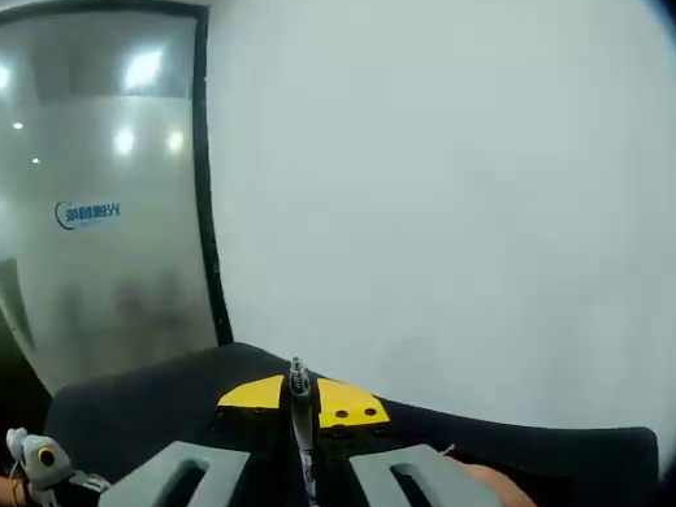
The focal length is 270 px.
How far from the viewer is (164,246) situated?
0.805 m

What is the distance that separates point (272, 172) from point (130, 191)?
20.79 inches

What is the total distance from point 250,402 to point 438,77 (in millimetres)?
454

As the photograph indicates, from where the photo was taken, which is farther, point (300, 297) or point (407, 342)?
point (300, 297)

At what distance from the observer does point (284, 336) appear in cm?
70.6

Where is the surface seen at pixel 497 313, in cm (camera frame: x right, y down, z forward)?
(23.3, 8.6, 34.7)

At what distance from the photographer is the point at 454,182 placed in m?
0.367

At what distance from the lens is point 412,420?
1.335 ft

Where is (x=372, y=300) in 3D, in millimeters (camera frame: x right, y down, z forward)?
(64, 86, 497)

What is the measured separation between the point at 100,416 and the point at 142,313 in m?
0.431

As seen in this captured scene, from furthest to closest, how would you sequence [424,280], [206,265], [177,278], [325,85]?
[206,265]
[177,278]
[325,85]
[424,280]

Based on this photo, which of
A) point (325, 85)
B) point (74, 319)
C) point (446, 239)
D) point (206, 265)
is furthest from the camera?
point (206, 265)

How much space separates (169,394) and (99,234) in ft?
1.801

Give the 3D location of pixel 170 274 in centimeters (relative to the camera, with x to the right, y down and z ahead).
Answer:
(-56.7, 7.5, 81.9)

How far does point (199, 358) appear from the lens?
750 mm

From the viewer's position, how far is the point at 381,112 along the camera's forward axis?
1.387ft

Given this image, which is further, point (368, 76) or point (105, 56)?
point (105, 56)

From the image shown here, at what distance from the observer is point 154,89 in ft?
2.432

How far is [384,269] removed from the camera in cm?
47.2

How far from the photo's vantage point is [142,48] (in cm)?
67.0

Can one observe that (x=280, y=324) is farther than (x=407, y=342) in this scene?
Yes

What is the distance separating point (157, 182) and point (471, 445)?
1.095 meters

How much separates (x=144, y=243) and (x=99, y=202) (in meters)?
0.220
